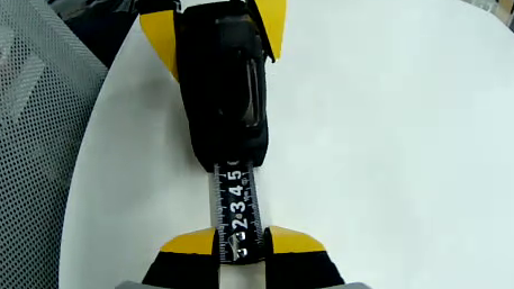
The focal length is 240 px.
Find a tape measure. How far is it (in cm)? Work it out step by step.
Position in the image: (239, 226)
Opposite edges: (217, 214), (259, 211)
Size in the image = √((259 - 217)² + (214 - 211)²) = 42 px
True size ≈ 2.2 cm
Distance from the camera = focal length · true size / size in the image = 240 · 2.2 / 42 = 12.6 cm
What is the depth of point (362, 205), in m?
0.130
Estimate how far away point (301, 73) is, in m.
0.209
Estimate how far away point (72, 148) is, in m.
0.180
